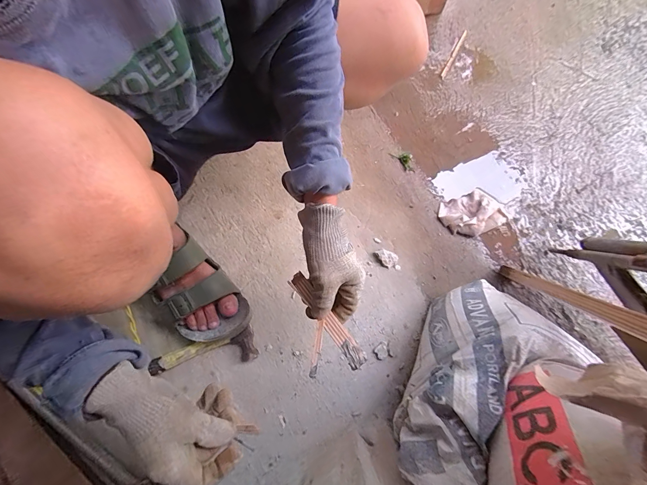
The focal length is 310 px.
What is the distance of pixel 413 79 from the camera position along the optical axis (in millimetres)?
770

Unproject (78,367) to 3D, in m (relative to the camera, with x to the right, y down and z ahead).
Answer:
(-0.233, 0.120, 0.291)

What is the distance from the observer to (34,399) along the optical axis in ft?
1.552

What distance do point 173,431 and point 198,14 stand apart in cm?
37.6

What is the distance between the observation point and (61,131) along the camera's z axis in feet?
0.379

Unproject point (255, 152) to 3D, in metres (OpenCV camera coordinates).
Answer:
(-0.142, -0.188, 0.637)

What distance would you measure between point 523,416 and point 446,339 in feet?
0.496

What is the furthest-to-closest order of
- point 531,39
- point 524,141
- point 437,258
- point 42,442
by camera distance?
point 531,39
point 524,141
point 437,258
point 42,442

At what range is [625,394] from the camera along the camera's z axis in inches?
8.05

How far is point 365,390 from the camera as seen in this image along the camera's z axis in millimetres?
535

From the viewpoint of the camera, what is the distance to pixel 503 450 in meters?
0.327

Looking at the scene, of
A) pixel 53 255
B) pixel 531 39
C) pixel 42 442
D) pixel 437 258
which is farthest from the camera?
pixel 531 39

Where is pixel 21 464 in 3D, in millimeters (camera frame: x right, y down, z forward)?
(-450, 331, 455)

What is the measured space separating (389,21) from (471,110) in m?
0.482

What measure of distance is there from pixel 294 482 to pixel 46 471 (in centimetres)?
37.0

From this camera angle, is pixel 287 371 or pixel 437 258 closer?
pixel 287 371

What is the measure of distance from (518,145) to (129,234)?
84.8 centimetres

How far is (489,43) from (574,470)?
919 millimetres

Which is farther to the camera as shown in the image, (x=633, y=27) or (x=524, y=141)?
(x=633, y=27)

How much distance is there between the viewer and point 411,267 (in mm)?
640

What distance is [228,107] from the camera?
35.7 centimetres

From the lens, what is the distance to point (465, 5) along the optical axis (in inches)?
32.44

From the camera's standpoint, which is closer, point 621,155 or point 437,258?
point 437,258
